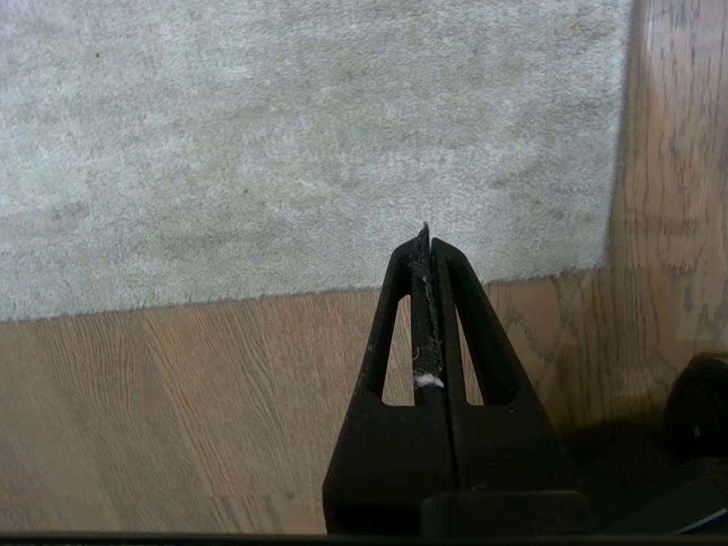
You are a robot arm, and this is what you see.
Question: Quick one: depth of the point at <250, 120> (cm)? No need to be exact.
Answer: 43 cm.

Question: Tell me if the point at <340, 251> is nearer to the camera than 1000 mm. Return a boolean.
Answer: True

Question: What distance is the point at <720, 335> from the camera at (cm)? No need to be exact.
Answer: 49 cm.

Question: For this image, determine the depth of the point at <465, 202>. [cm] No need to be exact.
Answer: 45 cm.

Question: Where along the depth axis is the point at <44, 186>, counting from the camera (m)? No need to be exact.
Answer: 0.47 m.

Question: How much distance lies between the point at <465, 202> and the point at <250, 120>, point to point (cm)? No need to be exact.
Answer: 20 cm.

